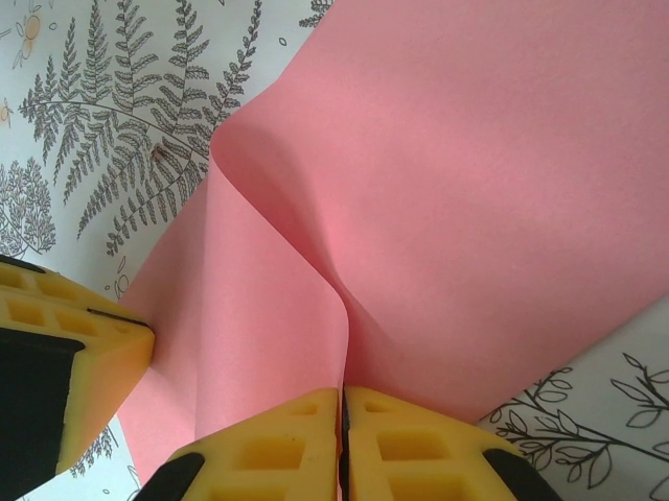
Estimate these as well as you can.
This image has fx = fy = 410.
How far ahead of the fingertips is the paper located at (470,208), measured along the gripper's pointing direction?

Approximately 9mm

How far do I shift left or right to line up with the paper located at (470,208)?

Right by 26mm

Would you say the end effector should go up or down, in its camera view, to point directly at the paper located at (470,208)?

Up

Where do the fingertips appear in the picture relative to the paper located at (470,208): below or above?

Below

